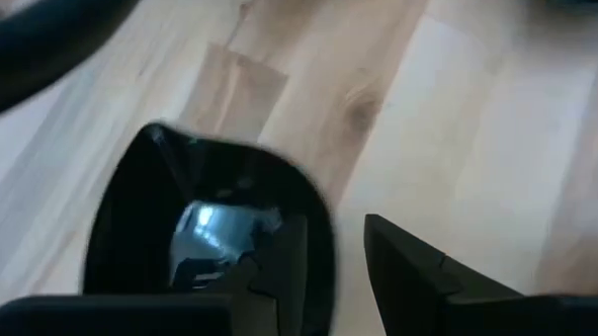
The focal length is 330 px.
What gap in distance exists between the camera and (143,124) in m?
0.144

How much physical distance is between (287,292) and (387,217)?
8.0cm

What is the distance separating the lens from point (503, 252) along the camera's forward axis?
135mm

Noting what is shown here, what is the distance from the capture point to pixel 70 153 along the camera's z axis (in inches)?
5.56

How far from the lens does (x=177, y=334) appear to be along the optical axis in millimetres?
36

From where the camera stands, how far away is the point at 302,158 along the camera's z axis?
14.2 cm

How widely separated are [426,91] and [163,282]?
14.0 cm

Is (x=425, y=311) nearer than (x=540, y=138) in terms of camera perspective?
Yes

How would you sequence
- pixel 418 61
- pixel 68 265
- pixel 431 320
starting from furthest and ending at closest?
1. pixel 418 61
2. pixel 68 265
3. pixel 431 320

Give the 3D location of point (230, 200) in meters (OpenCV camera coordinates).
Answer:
(-0.029, 0.014, 0.137)

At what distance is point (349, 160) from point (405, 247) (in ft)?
0.222

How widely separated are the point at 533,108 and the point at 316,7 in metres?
0.112

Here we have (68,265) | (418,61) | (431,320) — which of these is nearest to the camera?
(431,320)

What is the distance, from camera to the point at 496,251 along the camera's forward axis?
5.32 inches

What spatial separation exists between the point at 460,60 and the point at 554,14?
0.185ft

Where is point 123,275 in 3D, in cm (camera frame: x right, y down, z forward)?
(-7.0, 4.3, 13.1)

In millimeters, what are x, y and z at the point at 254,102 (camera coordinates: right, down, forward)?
(-20, -29, 147)

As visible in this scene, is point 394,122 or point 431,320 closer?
point 431,320

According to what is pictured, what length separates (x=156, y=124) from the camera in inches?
5.67

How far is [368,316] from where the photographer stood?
129 millimetres

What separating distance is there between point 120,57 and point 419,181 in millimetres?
145

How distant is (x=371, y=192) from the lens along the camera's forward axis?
5.49 inches

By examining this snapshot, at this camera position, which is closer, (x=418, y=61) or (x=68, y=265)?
(x=68, y=265)
